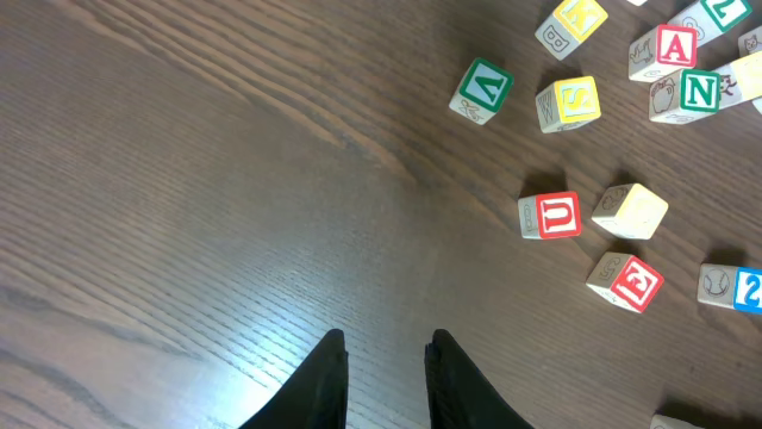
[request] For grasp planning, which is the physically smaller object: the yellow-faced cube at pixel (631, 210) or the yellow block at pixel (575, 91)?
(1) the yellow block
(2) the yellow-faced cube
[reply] 1
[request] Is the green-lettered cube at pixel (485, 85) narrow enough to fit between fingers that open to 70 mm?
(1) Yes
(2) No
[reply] 1
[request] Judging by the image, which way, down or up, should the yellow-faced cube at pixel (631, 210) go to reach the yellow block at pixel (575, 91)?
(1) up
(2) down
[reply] 1
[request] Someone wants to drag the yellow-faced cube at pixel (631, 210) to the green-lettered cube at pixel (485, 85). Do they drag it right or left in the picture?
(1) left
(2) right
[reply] 1
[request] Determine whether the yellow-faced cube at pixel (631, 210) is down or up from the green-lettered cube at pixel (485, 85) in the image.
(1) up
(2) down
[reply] 2
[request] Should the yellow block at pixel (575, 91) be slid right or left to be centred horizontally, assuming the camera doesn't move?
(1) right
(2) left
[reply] 2
